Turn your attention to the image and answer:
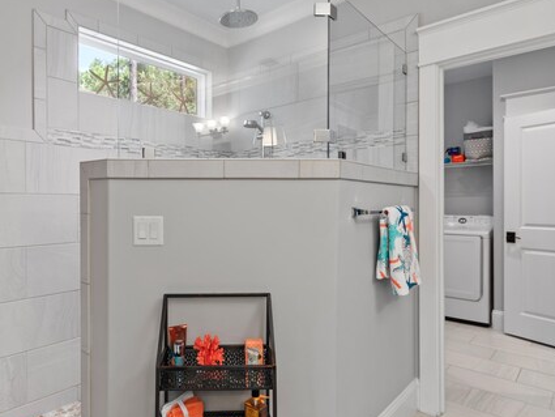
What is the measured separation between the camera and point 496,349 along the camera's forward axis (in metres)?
3.50

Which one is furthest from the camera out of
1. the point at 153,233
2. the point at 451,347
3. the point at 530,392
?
the point at 451,347

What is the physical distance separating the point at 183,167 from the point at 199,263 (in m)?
0.38

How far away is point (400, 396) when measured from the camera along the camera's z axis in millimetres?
2210

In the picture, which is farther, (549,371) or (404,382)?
(549,371)

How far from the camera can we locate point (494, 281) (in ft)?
13.5

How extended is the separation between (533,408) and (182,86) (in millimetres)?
2670

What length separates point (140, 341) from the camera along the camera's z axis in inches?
59.7

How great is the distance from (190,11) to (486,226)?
12.0 ft

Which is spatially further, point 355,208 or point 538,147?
point 538,147

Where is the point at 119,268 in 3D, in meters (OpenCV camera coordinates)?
(-0.62, 0.23, 1.50)

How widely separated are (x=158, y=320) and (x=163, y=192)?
1.64ft

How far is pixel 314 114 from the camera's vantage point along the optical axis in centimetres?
192

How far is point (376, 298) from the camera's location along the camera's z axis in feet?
6.42

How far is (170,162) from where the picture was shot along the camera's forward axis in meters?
1.51

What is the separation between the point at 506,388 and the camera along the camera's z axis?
2.77 meters

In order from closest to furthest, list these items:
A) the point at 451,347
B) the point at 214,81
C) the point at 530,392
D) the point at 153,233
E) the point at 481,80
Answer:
the point at 153,233 < the point at 214,81 < the point at 530,392 < the point at 451,347 < the point at 481,80

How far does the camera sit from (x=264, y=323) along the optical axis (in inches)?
62.5

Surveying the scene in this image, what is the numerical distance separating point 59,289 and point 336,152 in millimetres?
1741

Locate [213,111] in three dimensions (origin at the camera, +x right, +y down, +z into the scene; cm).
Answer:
(-32, -47, 191)

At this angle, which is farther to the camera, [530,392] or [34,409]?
[530,392]

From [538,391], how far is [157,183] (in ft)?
8.98

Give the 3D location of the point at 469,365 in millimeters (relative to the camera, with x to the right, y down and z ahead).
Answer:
(1385, 1151, 3153)
